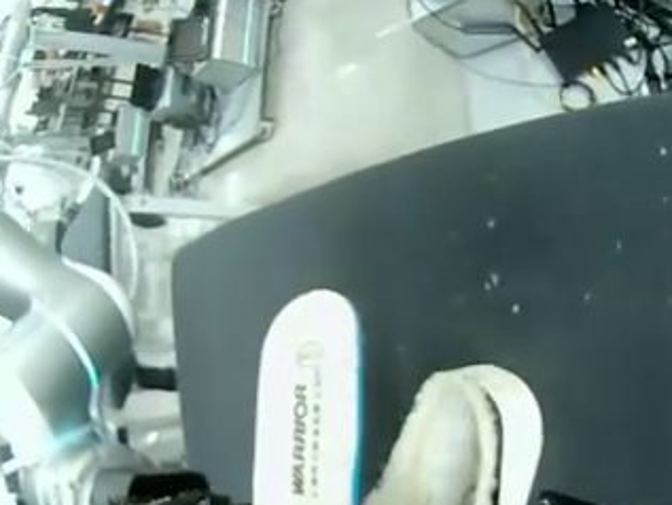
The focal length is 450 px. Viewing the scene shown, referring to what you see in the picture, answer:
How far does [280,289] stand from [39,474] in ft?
0.982

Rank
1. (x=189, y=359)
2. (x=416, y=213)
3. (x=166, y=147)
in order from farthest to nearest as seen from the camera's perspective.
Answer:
1. (x=166, y=147)
2. (x=189, y=359)
3. (x=416, y=213)

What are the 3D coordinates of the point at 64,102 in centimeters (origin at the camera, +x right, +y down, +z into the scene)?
(-220.8, -133.9, 306.4)

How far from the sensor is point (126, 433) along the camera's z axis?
1.171 metres

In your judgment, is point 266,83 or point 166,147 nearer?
point 266,83

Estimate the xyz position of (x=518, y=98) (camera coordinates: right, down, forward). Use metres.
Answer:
(0.414, -0.381, 0.958)

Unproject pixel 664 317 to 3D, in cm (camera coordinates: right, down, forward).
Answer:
(17.9, 2.7, 19.7)

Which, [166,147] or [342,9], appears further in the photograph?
[166,147]

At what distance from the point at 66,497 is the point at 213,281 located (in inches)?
13.99

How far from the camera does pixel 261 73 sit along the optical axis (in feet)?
5.994

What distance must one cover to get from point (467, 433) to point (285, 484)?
0.132 metres

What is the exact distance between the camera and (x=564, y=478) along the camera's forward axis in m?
0.227

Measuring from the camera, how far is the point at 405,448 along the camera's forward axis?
258 mm

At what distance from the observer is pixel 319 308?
20.8 cm

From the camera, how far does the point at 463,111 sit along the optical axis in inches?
45.43

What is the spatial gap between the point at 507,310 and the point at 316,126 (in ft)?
4.784

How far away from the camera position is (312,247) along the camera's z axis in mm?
426

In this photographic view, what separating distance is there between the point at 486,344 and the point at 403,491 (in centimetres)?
11.2

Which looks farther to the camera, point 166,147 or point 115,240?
point 166,147

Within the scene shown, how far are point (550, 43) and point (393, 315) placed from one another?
2.817 ft

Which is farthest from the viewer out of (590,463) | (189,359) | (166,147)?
(166,147)

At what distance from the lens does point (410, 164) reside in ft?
1.130

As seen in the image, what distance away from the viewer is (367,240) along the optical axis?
0.373 metres
